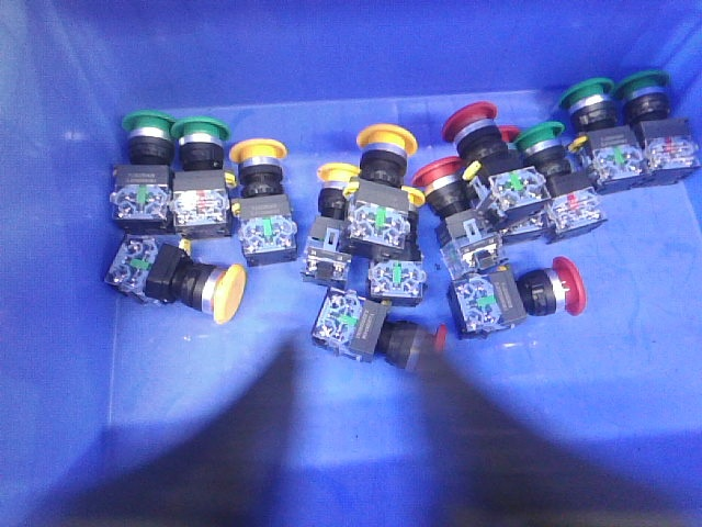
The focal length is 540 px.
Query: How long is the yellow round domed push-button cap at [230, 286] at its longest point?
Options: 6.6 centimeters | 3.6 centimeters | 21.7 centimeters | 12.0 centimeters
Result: 3.6 centimeters
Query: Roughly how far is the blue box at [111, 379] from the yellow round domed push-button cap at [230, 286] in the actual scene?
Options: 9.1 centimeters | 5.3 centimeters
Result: 9.1 centimeters
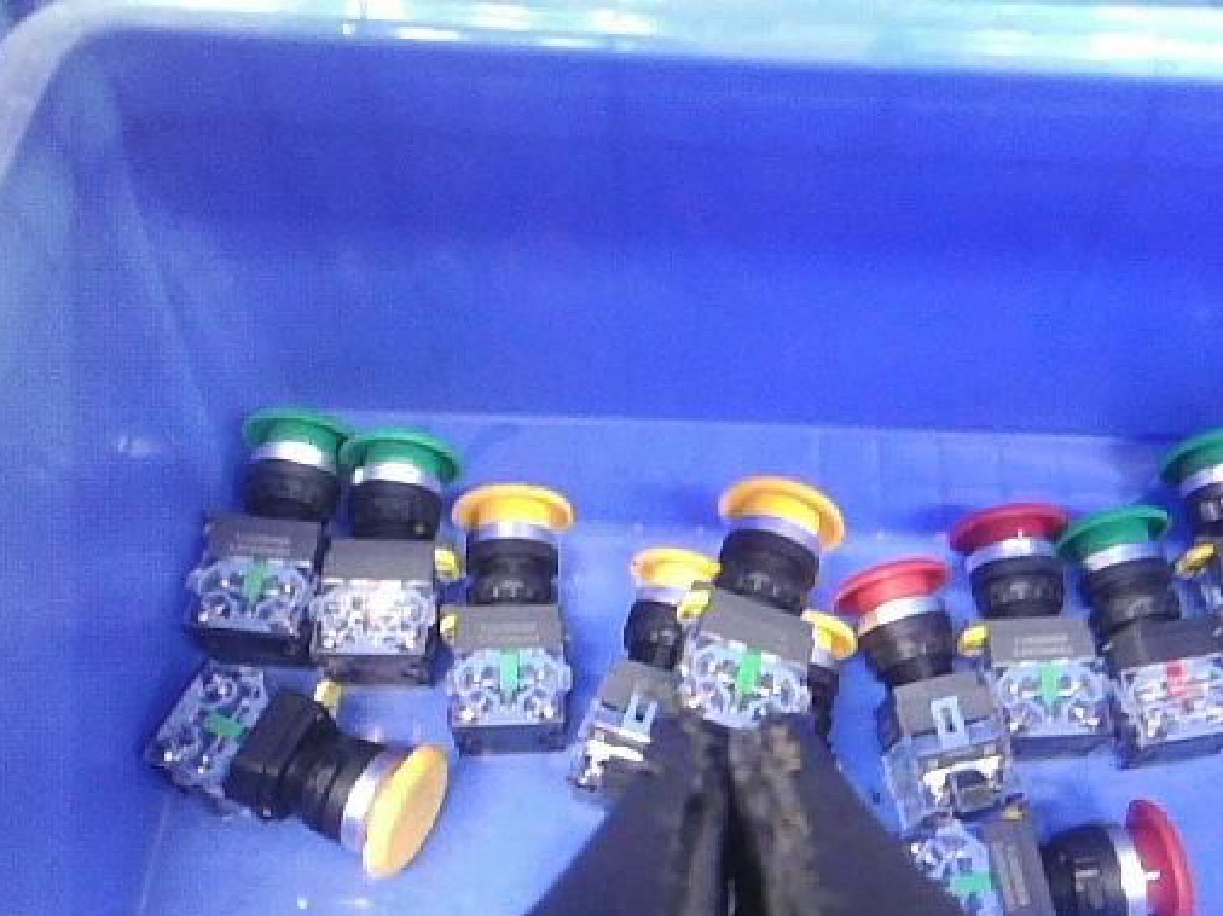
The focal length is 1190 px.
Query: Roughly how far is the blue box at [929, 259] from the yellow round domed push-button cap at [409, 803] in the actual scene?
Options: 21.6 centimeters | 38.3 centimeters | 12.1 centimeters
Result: 21.6 centimeters
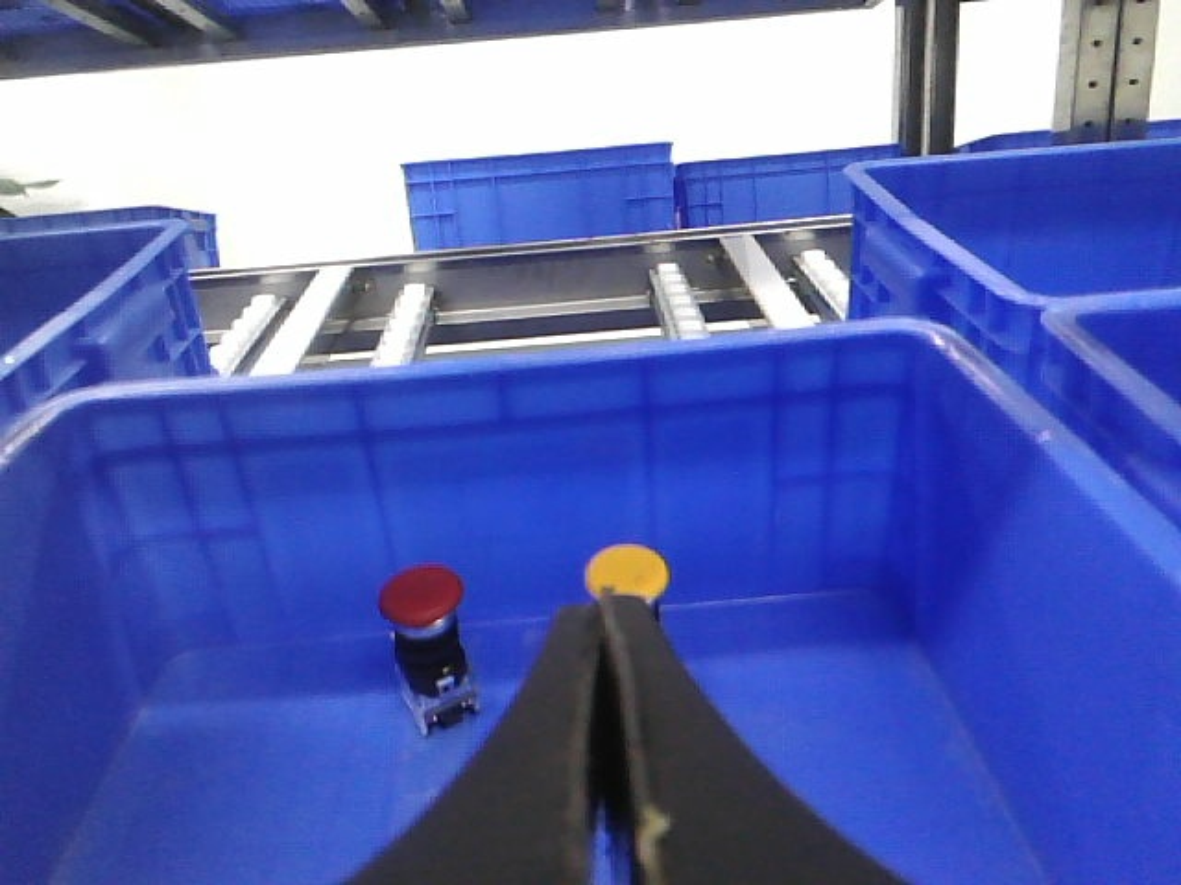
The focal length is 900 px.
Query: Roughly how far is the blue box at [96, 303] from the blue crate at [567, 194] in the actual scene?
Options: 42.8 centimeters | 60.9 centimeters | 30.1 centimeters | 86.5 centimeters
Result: 86.5 centimeters
